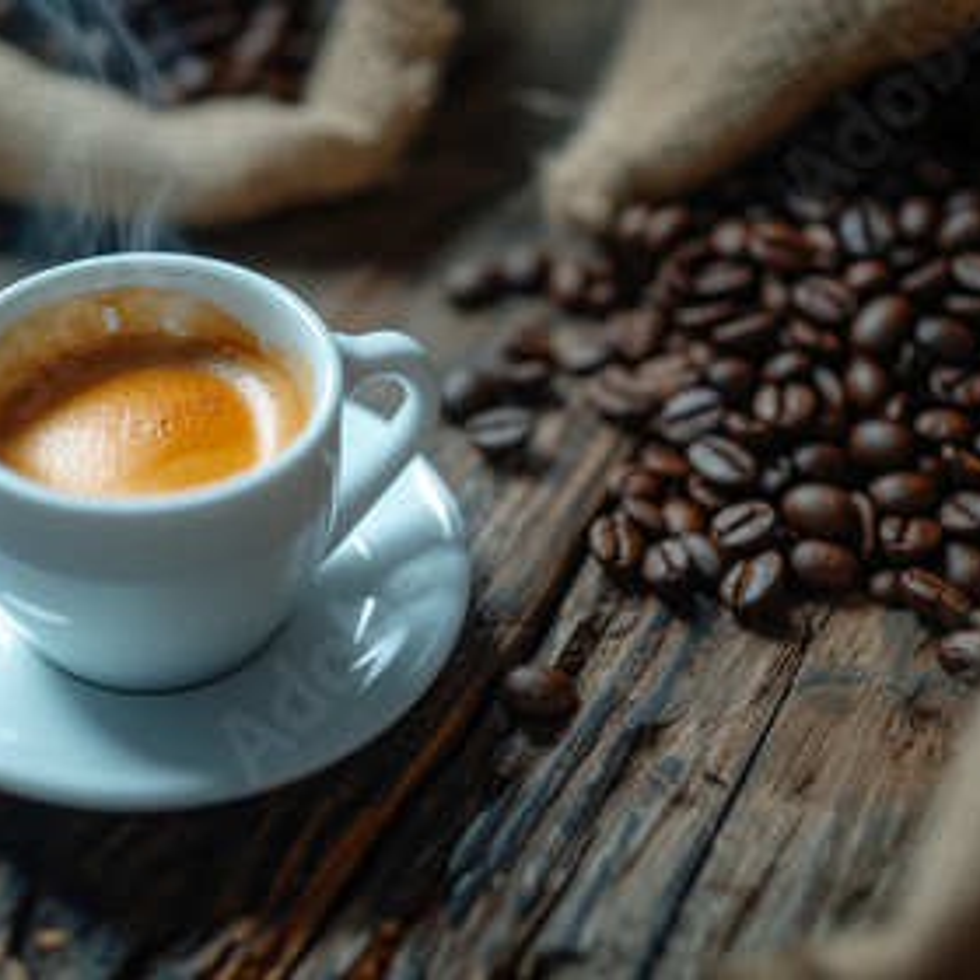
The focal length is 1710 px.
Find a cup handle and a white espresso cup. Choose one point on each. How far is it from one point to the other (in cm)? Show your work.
Cup handle: pixel (397, 432), depth ≈ 32.8 cm
White espresso cup: pixel (187, 537), depth ≈ 28.1 cm
Difference in the image plane ≈ 3.8 cm
Depth difference = 32.8 - 28.1 = 4.7 cm
Distance = √(difference in the image plane² + depth difference²) = √(3.8² + 4.7²) = 6.0 cm
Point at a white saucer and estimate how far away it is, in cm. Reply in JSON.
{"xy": [180, 729], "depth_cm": 30.5}
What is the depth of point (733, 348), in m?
0.400
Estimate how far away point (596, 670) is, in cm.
35.4
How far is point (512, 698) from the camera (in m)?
0.340
